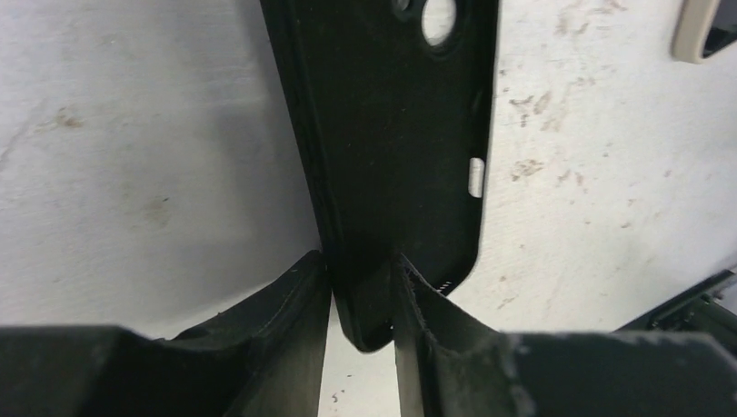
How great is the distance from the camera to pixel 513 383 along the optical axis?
0.03m

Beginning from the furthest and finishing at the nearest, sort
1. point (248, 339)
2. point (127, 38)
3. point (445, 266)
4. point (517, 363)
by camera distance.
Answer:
1. point (445, 266)
2. point (127, 38)
3. point (248, 339)
4. point (517, 363)

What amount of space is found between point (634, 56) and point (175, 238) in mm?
215

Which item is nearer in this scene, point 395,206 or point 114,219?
point 114,219

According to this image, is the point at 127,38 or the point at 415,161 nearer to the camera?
the point at 127,38

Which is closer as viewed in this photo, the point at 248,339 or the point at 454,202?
the point at 248,339

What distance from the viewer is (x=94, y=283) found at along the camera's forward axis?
11.6cm

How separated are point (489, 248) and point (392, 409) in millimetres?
123

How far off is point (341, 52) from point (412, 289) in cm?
6.8

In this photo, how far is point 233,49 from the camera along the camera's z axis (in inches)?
4.06

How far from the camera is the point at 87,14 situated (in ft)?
0.28

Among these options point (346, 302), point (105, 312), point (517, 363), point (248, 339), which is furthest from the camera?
point (346, 302)

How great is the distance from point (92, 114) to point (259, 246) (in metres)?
0.06

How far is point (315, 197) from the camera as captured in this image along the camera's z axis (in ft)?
0.43

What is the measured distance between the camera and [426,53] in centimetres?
12.7

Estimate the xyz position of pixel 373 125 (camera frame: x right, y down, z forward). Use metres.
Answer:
(0.002, -0.027, 0.128)

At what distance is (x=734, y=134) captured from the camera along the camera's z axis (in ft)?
0.97

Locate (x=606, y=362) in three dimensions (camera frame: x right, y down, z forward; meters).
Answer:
(0.020, 0.013, 0.032)

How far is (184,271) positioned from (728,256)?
617 mm

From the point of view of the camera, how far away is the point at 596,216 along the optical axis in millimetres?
252

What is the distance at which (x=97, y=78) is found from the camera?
9.2 cm

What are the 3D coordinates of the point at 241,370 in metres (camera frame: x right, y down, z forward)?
(-0.017, 0.022, 0.052)

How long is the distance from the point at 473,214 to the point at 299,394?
11.7 cm
